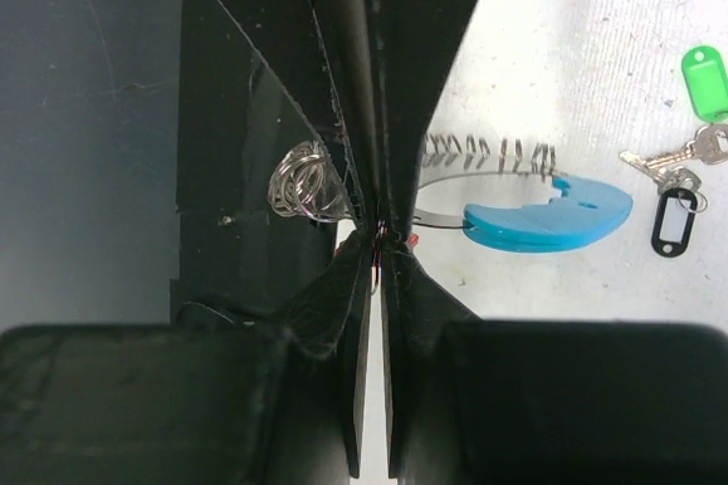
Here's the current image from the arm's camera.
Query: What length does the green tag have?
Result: 5.0 centimetres
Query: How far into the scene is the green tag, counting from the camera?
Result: 31.1 centimetres
